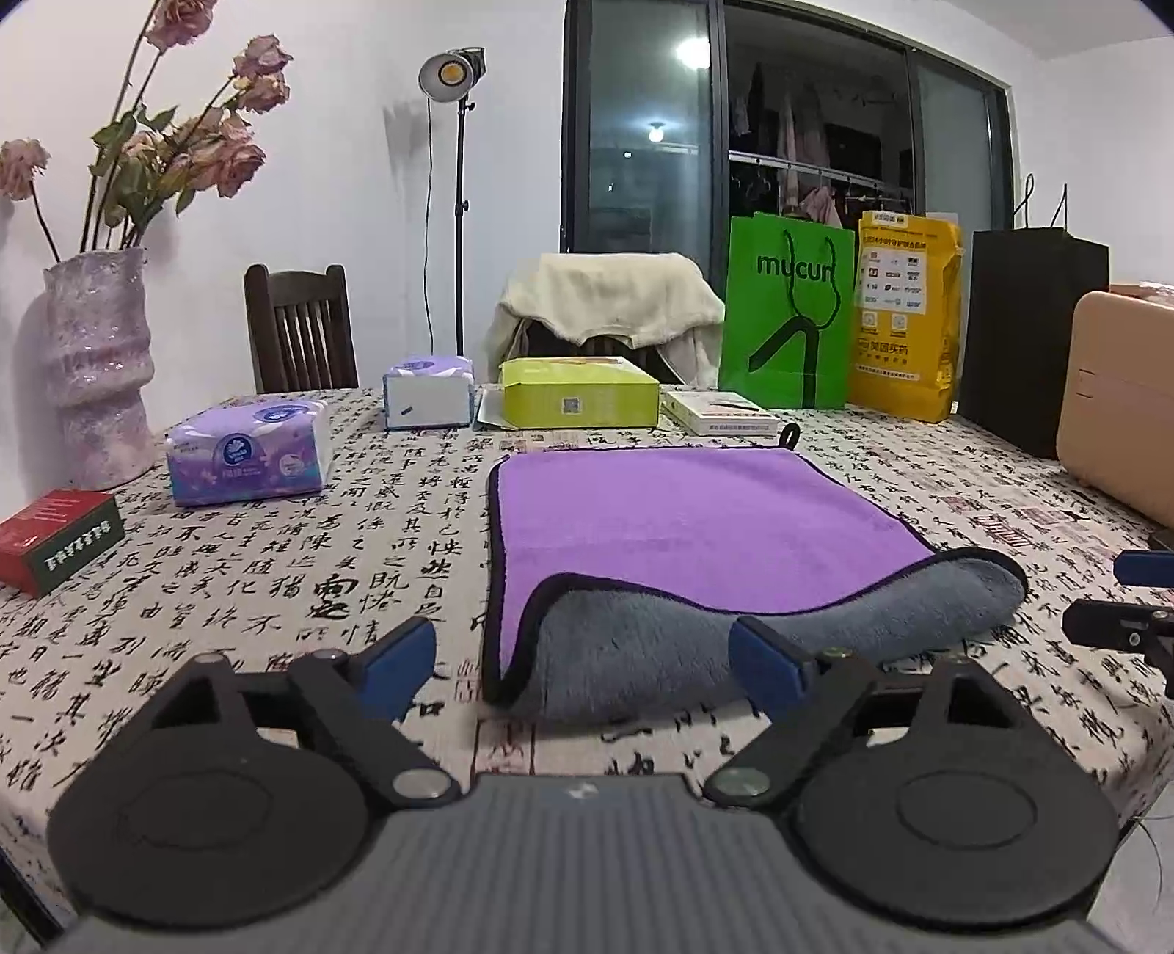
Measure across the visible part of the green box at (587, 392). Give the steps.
Actual size ≈ 16.5 cm
Opposite edges: (504, 394), (659, 391)
Size in pixels = √((659 − 504)² + (394 − 391)²) = 155 px
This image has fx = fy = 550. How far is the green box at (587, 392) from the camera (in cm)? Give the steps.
Depth = focal length × actual size ÷ size in pixels = 550 × 16.5 ÷ 155 = 58.5 cm
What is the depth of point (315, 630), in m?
0.240
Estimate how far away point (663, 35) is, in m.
1.686
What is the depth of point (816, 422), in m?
0.655
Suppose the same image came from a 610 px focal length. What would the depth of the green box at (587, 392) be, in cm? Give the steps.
Depth = focal length × actual size ÷ size in pixels = 610 × 16.5 ÷ 155 = 64.9 cm
